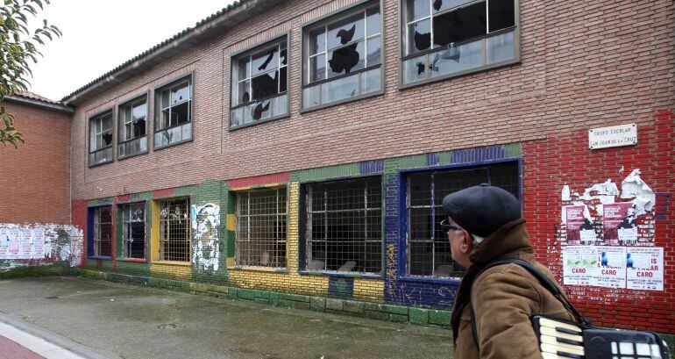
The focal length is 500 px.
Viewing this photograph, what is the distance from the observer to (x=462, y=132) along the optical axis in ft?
26.9

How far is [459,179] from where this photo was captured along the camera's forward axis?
846cm

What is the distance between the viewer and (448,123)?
8.37 meters

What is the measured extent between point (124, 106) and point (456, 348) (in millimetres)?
17384

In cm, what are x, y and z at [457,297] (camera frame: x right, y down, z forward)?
(48, 48, 202)

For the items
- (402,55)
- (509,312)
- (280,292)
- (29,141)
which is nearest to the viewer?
(509,312)

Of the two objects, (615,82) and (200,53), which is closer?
(615,82)

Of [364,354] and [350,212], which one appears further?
[350,212]

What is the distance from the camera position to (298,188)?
35.0 ft

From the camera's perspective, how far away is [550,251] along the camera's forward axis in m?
7.17

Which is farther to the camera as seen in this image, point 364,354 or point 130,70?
point 130,70

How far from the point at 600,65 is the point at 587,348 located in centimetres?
642

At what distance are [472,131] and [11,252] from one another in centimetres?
1730

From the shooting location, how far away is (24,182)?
60.0ft

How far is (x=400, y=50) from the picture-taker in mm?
9133

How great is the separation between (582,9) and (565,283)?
12.8 feet

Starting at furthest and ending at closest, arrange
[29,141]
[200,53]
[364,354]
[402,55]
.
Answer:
1. [29,141]
2. [200,53]
3. [402,55]
4. [364,354]

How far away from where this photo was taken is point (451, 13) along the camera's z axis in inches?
340

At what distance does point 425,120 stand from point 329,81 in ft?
8.56

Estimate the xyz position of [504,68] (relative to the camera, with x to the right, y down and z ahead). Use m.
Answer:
(2.61, -1.73, 7.84)

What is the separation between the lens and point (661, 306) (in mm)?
6273

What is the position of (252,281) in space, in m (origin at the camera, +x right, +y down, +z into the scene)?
(-1.98, 2.36, 11.62)

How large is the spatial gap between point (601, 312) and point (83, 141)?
60.7 feet
